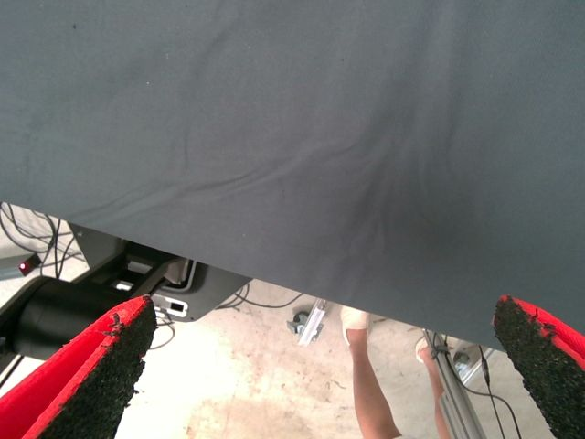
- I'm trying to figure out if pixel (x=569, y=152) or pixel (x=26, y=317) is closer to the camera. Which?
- That would be pixel (x=569, y=152).
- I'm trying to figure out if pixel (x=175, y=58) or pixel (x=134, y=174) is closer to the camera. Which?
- That would be pixel (x=175, y=58).
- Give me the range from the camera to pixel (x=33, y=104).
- Maybe 24.9 centimeters.
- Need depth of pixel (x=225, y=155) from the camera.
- Estimated at 26.2 centimeters.
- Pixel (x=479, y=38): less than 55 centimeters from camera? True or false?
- True
